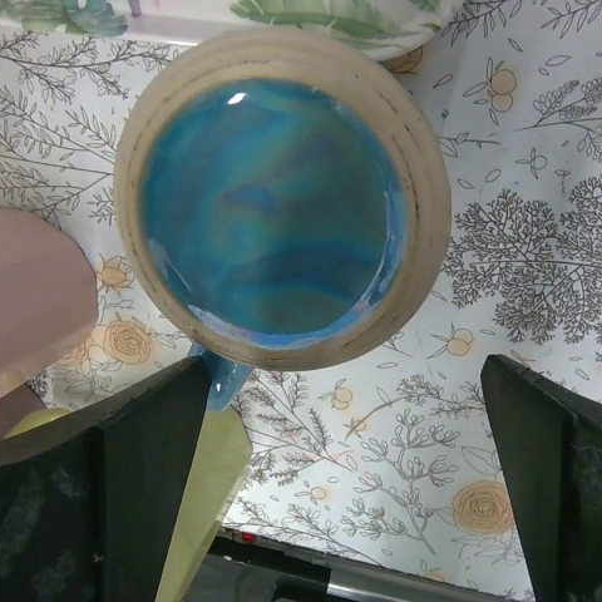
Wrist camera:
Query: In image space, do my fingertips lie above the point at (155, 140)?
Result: no
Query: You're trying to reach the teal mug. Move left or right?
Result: left
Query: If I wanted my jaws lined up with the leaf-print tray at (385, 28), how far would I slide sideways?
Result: 18 mm to the right
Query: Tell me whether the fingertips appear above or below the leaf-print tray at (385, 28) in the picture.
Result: below
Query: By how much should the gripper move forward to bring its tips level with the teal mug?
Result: 11 mm
